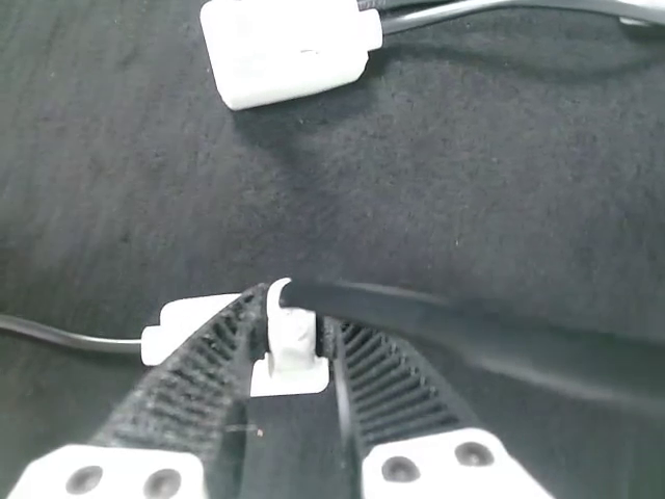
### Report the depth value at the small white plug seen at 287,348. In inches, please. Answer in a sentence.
Its depth is about 4.6 in.

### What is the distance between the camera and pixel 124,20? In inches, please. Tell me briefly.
Somewhere near 6.6 in.

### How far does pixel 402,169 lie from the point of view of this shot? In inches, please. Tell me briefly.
6.4 in, roughly.

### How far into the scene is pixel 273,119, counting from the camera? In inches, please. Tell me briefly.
6.4 in.

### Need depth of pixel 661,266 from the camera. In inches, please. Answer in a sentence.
It's 6.2 in away.

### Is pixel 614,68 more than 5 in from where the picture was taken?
yes

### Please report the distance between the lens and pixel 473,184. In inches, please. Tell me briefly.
Somewhere near 6.3 in.

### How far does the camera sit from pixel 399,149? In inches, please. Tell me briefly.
Somewhere near 6.4 in.

